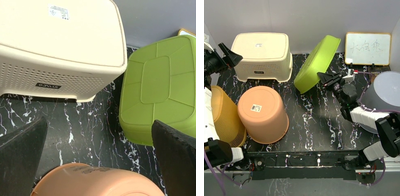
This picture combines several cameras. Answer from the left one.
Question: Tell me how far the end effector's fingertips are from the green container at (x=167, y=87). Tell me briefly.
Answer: 323 mm.

